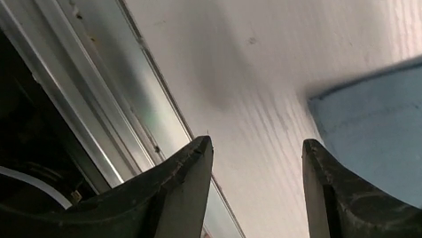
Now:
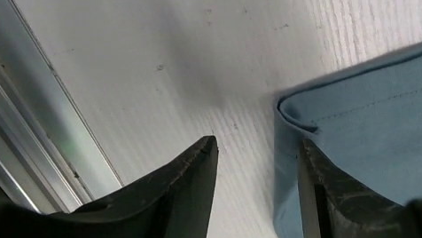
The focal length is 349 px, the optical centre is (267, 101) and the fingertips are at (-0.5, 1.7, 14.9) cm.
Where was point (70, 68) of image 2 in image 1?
[158, 41]
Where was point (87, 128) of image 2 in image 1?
[170, 102]
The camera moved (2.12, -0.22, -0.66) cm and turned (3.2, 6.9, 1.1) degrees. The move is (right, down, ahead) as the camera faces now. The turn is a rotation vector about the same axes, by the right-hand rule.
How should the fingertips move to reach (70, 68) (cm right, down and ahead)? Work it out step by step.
Same point in image 1: (158, 41)
Lens distortion: small
With the camera's turn undone = (158, 41) rotated by (-3.2, -6.9, -1.1) degrees = (110, 61)
Disparity in x = 110 - 70 = 40 px
Pixels from centre = 110 - 267 = -157 px
Depth = (focal length * move right - pixels from centre * move ahead) / disparity = (349 * 2.12 - (-157) * (-0.66)) / 40 = (739.88 - 103.62) / 40 = 636.26 / 40 = 15.9 cm
Right of the camera = (x - centre x) * depth / focal length = (70 - 267) * 15.9 / 349 = -9.0 cm
Down from the camera = (y - centre y) * depth / focal length = (68 - 101) * 15.9 / 349 = -1.5 cm
From the fingertips = (right, down, depth) - fingertips = (-9.0, -1.5, 15.9) - (-0.5, 1.7, 14.9) = (-8.5, -3.2, 1.0) cm
If I closed now, would that point be between the fingertips? no
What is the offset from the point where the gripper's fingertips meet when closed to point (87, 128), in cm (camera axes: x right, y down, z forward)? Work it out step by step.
Same point in image 1: (170, 102)
Lens distortion: small
With the camera's turn undone = (170, 102) rotated by (-3.2, -6.9, -1.1) degrees = (123, 124)
Disparity in x = 123 - 87 = 36 px
Pixels from centre = 123 - 267 = -144 px
Depth = (focal length * move right - pixels from centre * move ahead) / disparity = (349 * 2.12 - (-144) * (-0.66)) / 36 = (739.88 - 95.04) / 36 = 644.84 / 36 = 17.9 cm
Right of the camera = (x - centre x) * depth / focal length = (87 - 267) * 17.9 / 349 = -9.2 cm
Down from the camera = (y - centre y) * depth / focal length = (128 - 101) * 17.9 / 349 = 1.4 cm
From the fingertips = (right, down, depth) - fingertips = (-9.2, 1.4, 17.9) - (-0.5, 1.7, 14.9) = (-8.7, -0.3, 3.0) cm
If I closed now, would that point be between the fingertips? no
